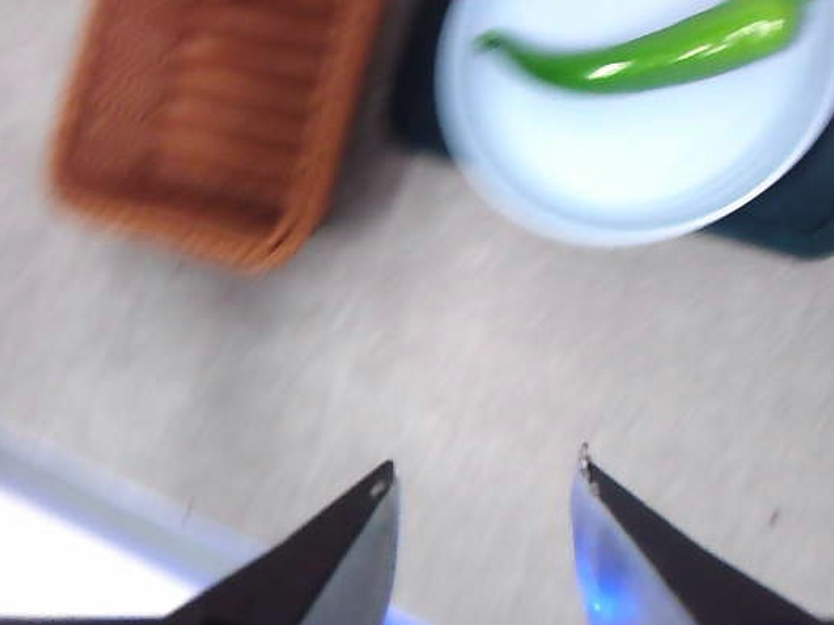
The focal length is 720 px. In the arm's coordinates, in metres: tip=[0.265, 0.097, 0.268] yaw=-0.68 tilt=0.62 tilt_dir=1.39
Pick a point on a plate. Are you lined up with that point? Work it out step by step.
Plate: at (642, 167)
Going straight down, the gripper lands at: (649, 482)
Error right in the image ~ 0.002 m
Error up in the image ~ 0.163 m
Image right, in the arm's axes = (cos(yaw), sin(yaw)) = (cos(-0.68), sin(-0.68)) = (0.778, -0.629)
Image up, in the arm's axes = (-sin(yaw), cos(yaw)) = (0.629, 0.778)
Move = error right * image right + error up * image up = 0.002 * (0.778, -0.629) + 0.163 * (0.629, 0.778) = (0.104, 0.126) m
New position = tip + move = (0.265, 0.097) + (0.104, 0.126) = (0.369, 0.223) m
Distance to move = sqrt(0.104**2 + 0.126**2) = 0.163 m
Lined up (within 0.02 m)? 0.163 >= 0.02, so no
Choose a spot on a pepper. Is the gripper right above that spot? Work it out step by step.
Pepper: at (755, 24)
Going straight down, the gripper lands at: (649, 482)
Error right in the image ~ 0.058 m
Error up in the image ~ 0.214 m
Image right, in the arm's axes = (cos(yaw), sin(yaw)) = (cos(-0.68), sin(-0.68)) = (0.778, -0.629)
Image up, in the arm's axes = (-sin(yaw), cos(yaw)) = (0.629, 0.778)
Move = error right * image right + error up * image up = 0.058 * (0.778, -0.629) + 0.214 * (0.629, 0.778) = (0.180, 0.130) m
New position = tip + move = (0.265, 0.097) + (0.180, 0.130) = (0.445, 0.227) m
Distance to move = sqrt(0.180**2 + 0.130**2) = 0.222 m
Lined up (within 0.02 m)? 0.222 >= 0.02, so no
